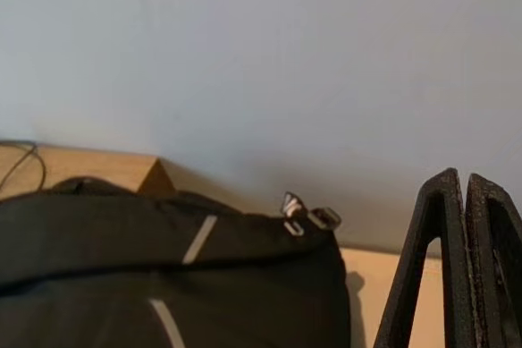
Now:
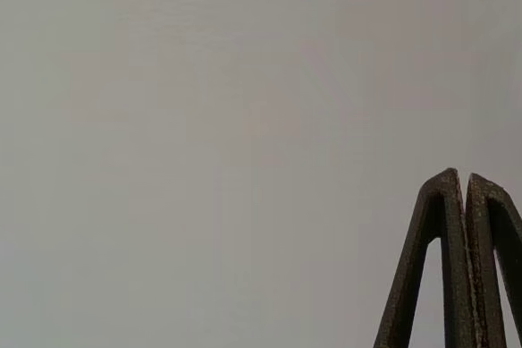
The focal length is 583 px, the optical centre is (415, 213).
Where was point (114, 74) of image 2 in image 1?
out of view
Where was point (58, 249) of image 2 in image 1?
out of view
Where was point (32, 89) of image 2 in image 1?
out of view
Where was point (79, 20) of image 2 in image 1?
out of view
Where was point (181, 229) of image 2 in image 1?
out of view
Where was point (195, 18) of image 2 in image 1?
out of view
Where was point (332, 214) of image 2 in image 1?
out of view
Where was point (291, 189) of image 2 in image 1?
out of view
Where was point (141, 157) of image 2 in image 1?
out of view
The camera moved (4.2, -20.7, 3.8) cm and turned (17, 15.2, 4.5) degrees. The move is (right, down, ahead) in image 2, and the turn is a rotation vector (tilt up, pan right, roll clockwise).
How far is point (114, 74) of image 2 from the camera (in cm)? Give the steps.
Match in image 1: out of view, so can't triangulate
Depth ≈ 35.6 cm
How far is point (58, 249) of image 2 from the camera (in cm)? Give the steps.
Match in image 1: out of view, so can't triangulate
Depth ≈ 41.8 cm
